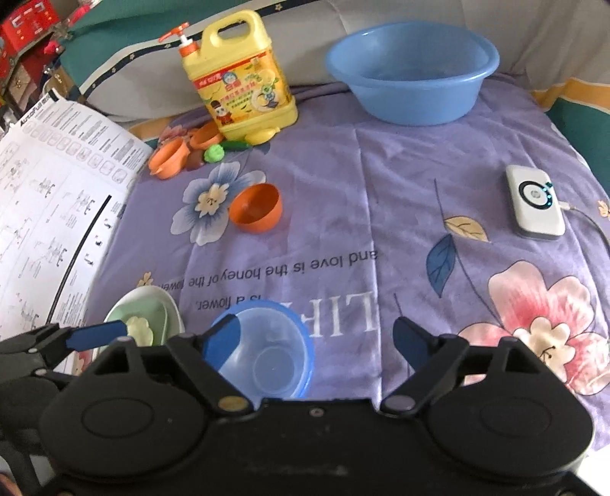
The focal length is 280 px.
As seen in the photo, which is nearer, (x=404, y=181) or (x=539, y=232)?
(x=539, y=232)

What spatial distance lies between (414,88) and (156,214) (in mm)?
455

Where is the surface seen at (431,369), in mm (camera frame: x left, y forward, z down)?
(-32, 69, 33)

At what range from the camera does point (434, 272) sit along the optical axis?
0.244m

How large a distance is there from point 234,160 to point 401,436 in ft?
1.573

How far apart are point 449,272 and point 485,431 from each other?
21.8 centimetres

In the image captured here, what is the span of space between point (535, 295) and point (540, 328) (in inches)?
1.21

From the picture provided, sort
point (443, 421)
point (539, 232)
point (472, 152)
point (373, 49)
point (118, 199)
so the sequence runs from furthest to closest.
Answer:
point (118, 199) > point (373, 49) > point (472, 152) > point (539, 232) > point (443, 421)

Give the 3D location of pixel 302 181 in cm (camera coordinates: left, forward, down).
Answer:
(1.7, 36.7, -9.3)

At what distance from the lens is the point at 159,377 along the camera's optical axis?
3.06 inches

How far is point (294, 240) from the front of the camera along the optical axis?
31.6 cm

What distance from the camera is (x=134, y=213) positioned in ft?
1.570

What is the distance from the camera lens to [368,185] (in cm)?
32.9

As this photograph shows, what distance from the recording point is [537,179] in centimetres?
24.1

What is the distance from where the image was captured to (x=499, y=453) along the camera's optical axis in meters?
0.034

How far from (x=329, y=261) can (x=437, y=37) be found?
457 mm

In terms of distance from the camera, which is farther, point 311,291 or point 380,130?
point 380,130

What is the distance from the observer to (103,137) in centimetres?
55.2

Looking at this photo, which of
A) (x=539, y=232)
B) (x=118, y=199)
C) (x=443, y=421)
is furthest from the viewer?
(x=118, y=199)

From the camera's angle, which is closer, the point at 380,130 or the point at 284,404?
the point at 284,404

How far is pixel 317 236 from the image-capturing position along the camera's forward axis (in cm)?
31.0

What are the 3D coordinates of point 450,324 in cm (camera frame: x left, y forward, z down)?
(-11.5, 21.4, 6.2)

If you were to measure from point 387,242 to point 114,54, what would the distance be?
753 millimetres
